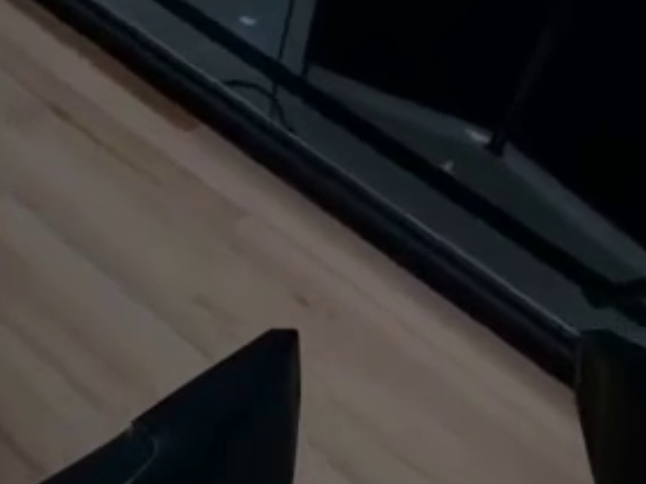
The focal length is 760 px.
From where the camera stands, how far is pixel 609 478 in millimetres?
93

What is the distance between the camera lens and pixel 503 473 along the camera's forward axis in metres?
0.39

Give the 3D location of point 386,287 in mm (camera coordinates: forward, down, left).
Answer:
(456, 27, -39)

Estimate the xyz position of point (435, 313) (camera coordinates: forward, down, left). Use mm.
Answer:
(451, 42, -67)

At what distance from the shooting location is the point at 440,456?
38.8 cm

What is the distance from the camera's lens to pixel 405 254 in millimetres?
468

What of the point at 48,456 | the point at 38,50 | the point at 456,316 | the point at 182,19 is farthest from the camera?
the point at 182,19

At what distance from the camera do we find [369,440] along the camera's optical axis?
15.23 inches

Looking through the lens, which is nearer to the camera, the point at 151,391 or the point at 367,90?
the point at 151,391

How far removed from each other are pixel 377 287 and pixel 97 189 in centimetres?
17.7

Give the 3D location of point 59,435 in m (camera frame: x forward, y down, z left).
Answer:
(0.361, 0.089, 0.120)

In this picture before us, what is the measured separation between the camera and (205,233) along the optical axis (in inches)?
18.04

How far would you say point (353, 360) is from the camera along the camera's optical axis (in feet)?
1.37

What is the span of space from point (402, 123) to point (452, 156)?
6.14 inches

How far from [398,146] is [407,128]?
0.08 meters

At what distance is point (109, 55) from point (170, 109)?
0.07 m

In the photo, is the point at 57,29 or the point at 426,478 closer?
the point at 426,478

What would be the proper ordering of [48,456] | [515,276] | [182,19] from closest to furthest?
[48,456]
[515,276]
[182,19]

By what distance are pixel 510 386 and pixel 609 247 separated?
1.48 meters

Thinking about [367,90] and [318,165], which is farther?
[367,90]

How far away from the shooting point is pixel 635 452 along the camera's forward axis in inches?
3.38

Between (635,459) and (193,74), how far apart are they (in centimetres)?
48.4

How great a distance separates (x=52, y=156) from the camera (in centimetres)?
47.7
